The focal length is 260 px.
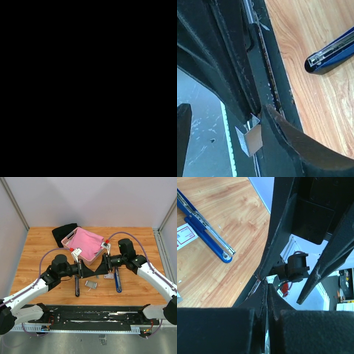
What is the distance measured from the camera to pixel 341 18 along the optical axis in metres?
0.388

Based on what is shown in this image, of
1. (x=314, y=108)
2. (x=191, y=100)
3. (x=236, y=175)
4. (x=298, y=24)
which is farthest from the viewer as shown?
(x=191, y=100)

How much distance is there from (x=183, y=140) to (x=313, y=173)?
87 millimetres

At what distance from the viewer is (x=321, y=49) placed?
1.218 ft

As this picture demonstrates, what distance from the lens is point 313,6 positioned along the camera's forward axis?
1.390 feet

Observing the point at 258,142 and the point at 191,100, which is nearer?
the point at 258,142

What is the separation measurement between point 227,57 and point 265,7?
1.275 ft

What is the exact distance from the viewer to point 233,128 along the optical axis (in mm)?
495

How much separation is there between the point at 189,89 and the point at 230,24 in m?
0.510

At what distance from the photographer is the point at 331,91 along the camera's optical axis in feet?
1.254

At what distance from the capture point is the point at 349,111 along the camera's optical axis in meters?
0.362

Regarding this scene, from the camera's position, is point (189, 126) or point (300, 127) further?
point (300, 127)

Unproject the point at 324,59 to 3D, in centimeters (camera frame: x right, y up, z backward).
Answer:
(8.1, 4.1, -36.7)

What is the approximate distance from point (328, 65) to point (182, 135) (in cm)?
28.7

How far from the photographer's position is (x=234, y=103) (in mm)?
147

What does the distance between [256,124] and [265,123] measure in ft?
0.068

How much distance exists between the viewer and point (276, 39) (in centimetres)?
47.2

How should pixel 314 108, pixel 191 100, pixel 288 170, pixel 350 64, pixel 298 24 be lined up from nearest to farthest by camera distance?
pixel 288 170
pixel 350 64
pixel 314 108
pixel 298 24
pixel 191 100

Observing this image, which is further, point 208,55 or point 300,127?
point 300,127

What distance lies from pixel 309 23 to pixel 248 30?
0.433 ft

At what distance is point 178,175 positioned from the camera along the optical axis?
0.115 m

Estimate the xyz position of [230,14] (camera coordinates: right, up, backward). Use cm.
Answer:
(-1.9, 3.9, -13.5)

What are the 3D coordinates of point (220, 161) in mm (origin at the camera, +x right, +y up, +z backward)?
(-89, -143, -508)
